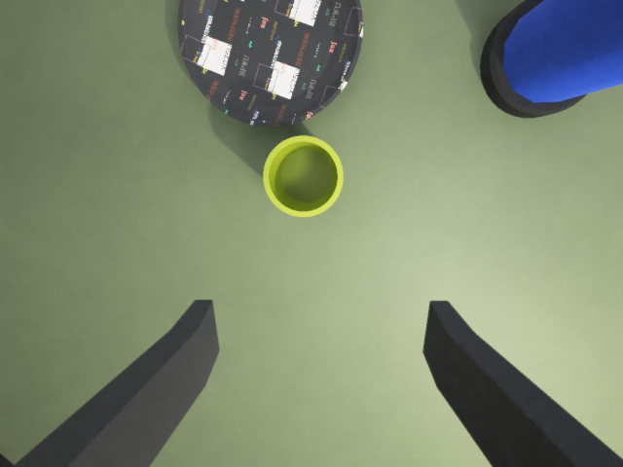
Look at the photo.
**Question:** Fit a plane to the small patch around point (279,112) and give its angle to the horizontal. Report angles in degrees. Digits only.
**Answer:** 31

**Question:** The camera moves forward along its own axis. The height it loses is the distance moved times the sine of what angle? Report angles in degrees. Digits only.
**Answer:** 79

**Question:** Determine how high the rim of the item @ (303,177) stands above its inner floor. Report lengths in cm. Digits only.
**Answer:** 6

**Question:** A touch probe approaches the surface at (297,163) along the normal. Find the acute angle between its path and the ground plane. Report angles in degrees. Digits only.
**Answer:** 90

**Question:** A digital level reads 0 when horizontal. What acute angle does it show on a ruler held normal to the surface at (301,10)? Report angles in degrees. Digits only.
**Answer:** 90

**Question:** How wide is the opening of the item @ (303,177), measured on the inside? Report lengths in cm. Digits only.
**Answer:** 5

